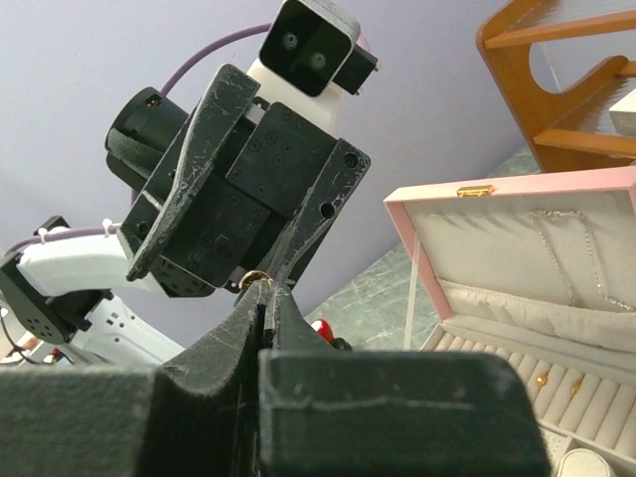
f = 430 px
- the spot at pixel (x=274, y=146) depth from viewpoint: 218 millimeters.
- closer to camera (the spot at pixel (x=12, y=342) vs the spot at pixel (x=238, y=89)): The spot at pixel (x=238, y=89).
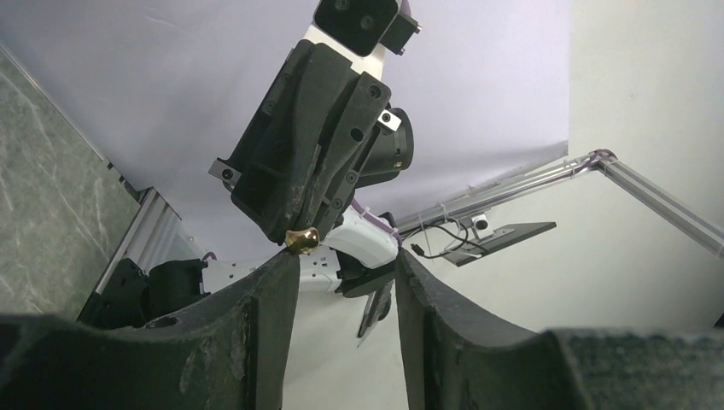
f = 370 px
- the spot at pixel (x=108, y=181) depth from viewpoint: 610 millimeters.
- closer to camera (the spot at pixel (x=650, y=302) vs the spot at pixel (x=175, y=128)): The spot at pixel (x=175, y=128).
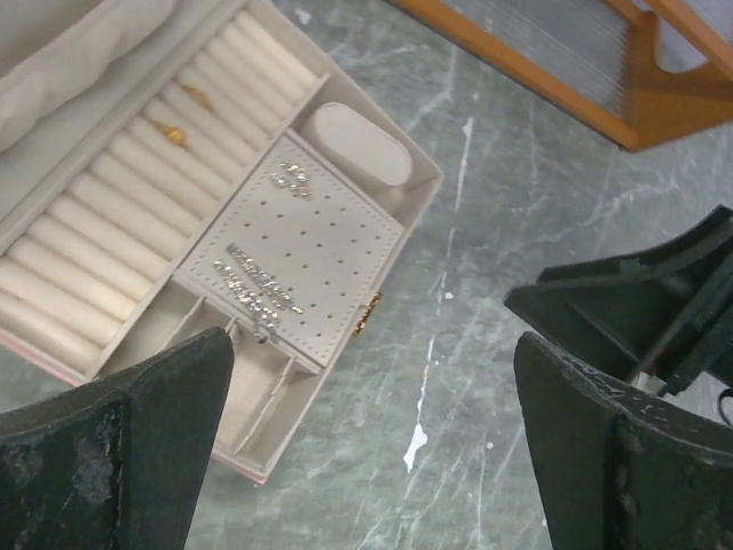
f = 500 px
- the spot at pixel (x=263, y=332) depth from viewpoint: 274 millimeters.
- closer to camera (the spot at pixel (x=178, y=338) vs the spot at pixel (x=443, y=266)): The spot at pixel (x=178, y=338).
